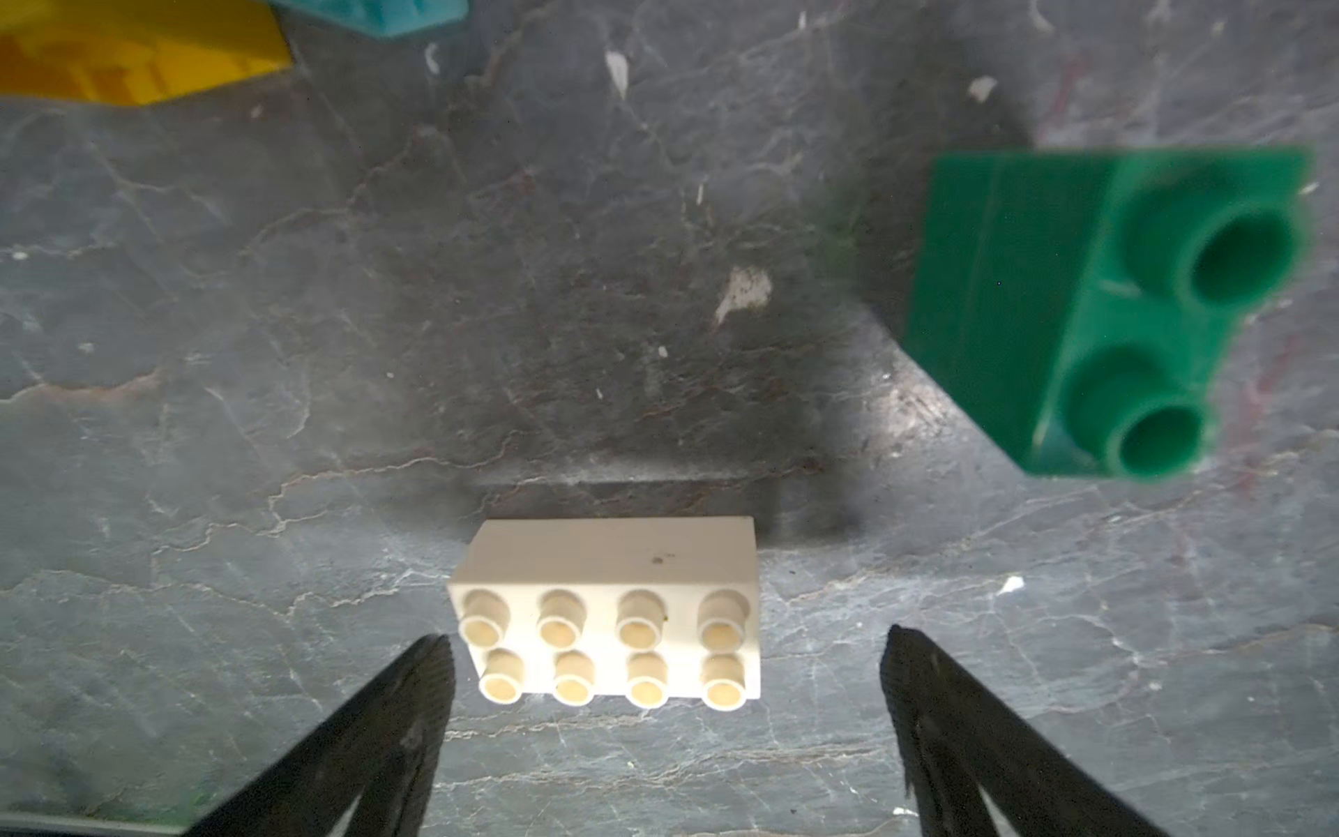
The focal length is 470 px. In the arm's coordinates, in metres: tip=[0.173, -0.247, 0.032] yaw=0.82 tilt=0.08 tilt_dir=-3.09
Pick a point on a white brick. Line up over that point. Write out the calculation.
White brick: pixel (604, 616)
Spot straight below the gripper: (669, 658)
Gap right in the image: about -0.013 m
Gap up in the image: about 0.010 m
Image right, in the arm's axes = (cos(yaw), sin(yaw)) = (cos(0.82), sin(0.82)) = (0.682, 0.731)
Image up, in the arm's axes = (-sin(yaw), cos(yaw)) = (-0.731, 0.682)
Move = gap right * image right + gap up * image up = -0.013 * (0.682, 0.731) + 0.010 * (-0.731, 0.682) = (-0.016, -0.003) m
Target = tip + move = (0.173, -0.247) + (-0.016, -0.003) = (0.157, -0.250) m
Length of the move = sqrt((-0.016)^2 + (-0.003)^2) = 0.016 m
Lined up already (within 0.02 m)? 0.016 < 0.02, so yes
